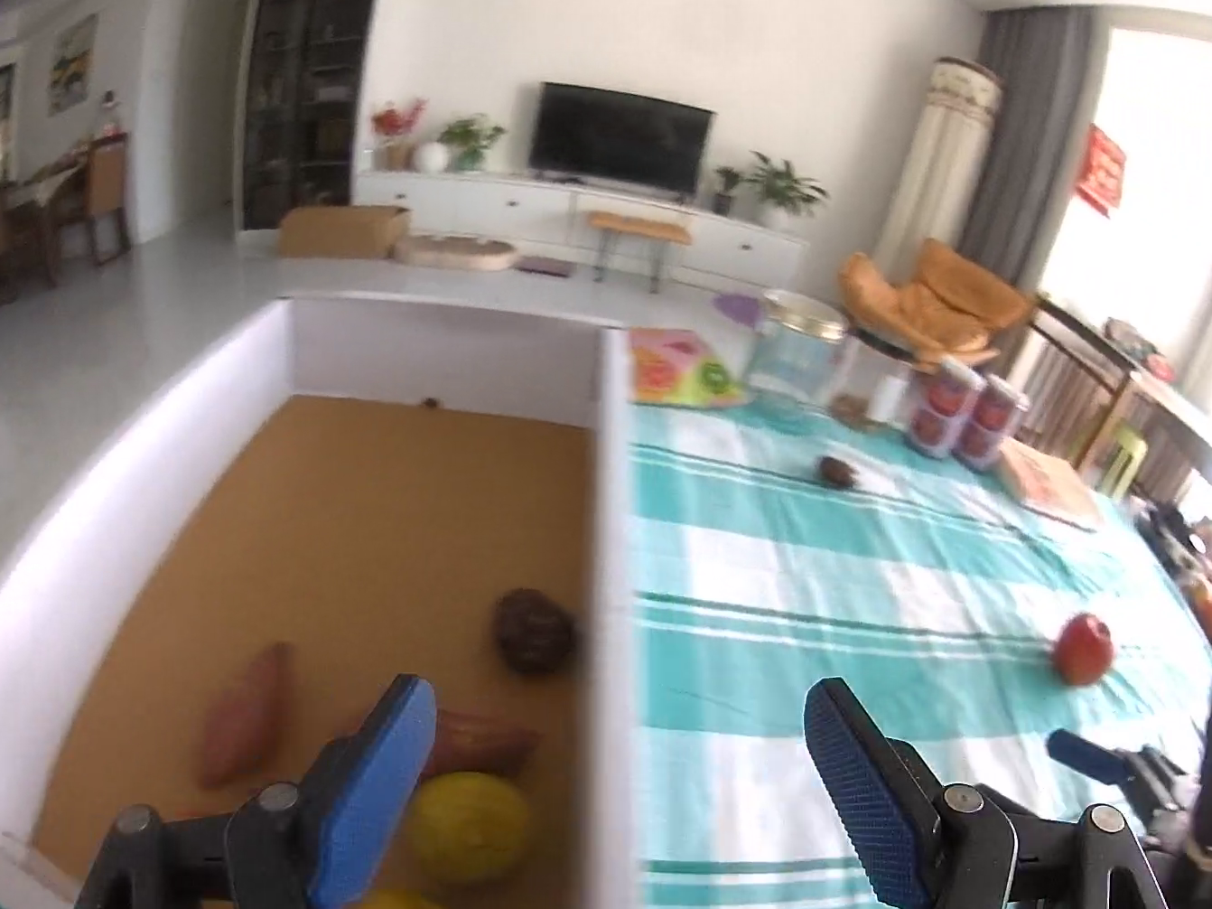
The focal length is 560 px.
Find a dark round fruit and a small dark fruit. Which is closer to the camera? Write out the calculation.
Dark round fruit: pixel (535, 628), depth: about 27.7 cm
Small dark fruit: pixel (840, 472), depth: about 48.7 cm
Depths: 27.7 < 48.7
Closer to the camera: dark round fruit
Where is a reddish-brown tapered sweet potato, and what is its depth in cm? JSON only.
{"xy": [248, 726], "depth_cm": 20.4}
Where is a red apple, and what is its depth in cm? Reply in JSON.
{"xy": [1085, 648], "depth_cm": 34.3}
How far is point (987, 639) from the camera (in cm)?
38.7
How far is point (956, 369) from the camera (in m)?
0.547
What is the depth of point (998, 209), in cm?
187.3
